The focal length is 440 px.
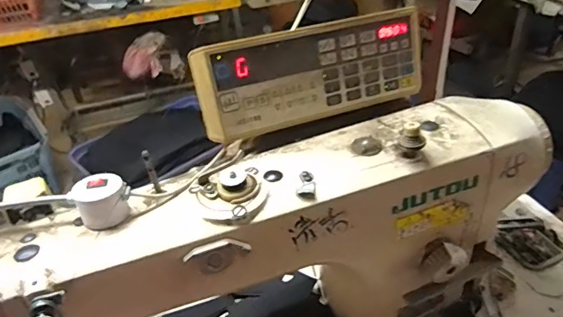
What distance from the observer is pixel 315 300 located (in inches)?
20.81

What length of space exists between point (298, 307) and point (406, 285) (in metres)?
0.140

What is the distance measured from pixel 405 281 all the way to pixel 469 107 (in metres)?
0.190

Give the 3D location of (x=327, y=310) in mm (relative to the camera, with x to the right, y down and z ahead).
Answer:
(56, 182, 519)

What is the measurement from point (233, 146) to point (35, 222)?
178mm

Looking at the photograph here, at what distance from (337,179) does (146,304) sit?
18.1 centimetres

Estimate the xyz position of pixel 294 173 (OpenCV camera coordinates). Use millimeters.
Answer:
(12, 13, 378)

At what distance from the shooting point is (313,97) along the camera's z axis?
1.377 feet

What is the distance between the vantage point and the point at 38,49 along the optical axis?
2.269 meters

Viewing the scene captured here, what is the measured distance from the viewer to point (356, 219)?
37.7cm

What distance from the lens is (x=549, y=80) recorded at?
1.608 metres

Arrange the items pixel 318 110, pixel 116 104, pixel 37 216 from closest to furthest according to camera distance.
1. pixel 37 216
2. pixel 318 110
3. pixel 116 104

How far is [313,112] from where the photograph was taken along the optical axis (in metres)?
0.423

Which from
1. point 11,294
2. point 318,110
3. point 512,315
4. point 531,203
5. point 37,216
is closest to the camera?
point 11,294

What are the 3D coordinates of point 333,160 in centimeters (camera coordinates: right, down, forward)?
(4.7, 0.2, 38.9)

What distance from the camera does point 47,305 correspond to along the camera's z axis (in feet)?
1.008

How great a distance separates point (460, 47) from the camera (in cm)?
213.2

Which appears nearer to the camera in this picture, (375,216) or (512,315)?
(375,216)

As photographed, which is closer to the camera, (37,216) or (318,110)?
(37,216)

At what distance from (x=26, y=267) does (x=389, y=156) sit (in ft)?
0.963

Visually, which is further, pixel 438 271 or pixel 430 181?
pixel 438 271

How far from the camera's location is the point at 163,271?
0.334 m

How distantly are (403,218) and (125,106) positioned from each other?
1.787 meters
